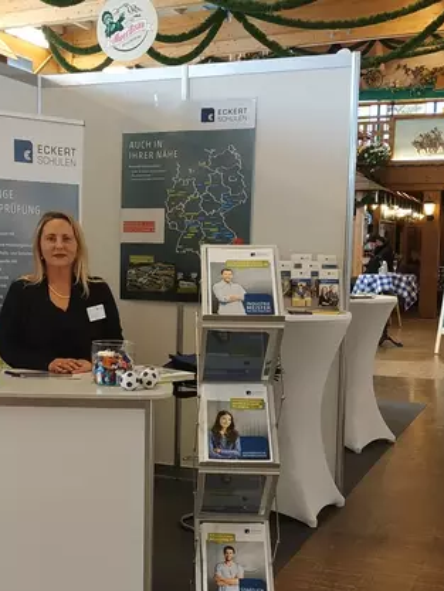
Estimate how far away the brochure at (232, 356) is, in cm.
250.8
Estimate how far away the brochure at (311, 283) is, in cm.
436.3
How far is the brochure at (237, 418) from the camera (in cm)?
243.8
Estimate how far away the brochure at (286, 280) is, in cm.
439.1
